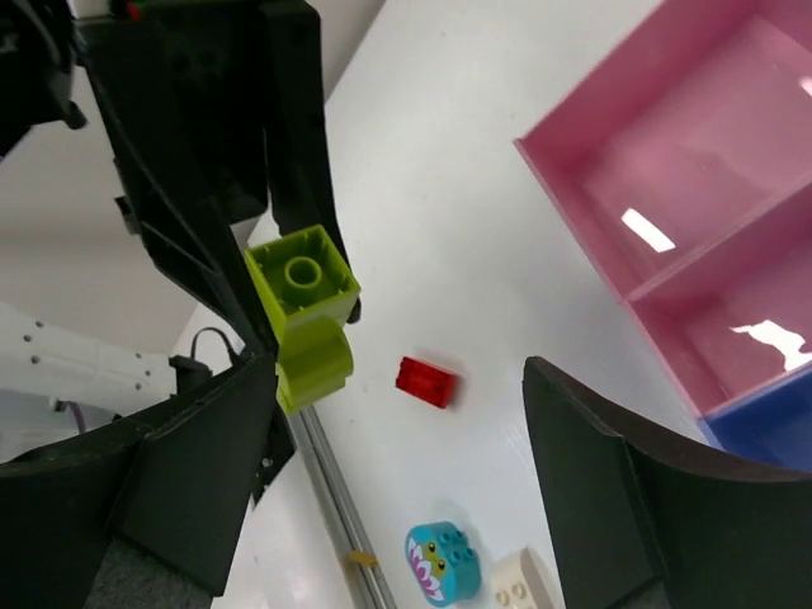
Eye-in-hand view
<question>If the hand sits mid-frame, which side of it, left or right, has less room to spare because of the narrow pink bin at x=673, y=161?</question>
<answer>right</answer>
<question>To bring the narrow pink bin at x=673, y=161 to the middle of the view, should the image content be dragged right or left?</question>
<answer>left</answer>
